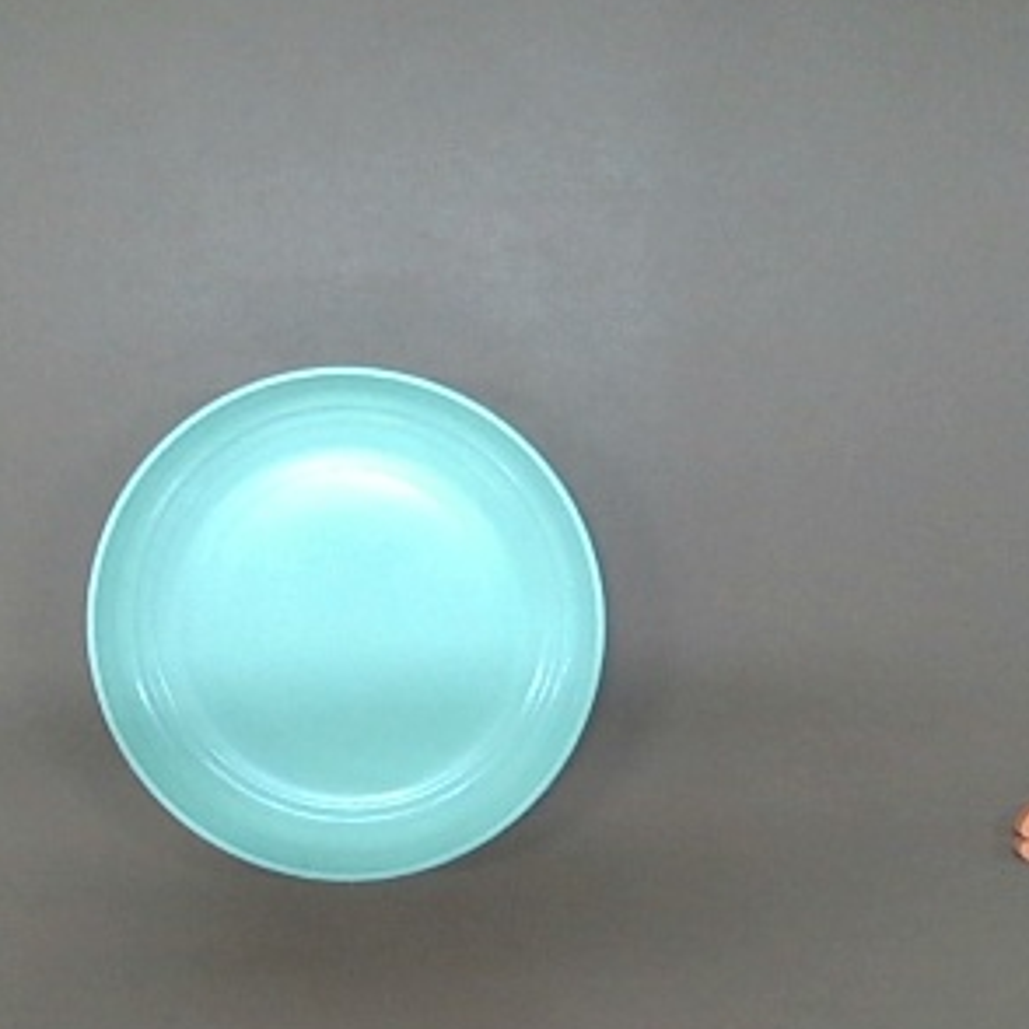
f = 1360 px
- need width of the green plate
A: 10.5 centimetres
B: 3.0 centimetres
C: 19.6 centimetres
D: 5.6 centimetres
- C
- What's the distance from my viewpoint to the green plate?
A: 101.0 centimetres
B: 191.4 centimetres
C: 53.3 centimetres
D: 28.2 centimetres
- C
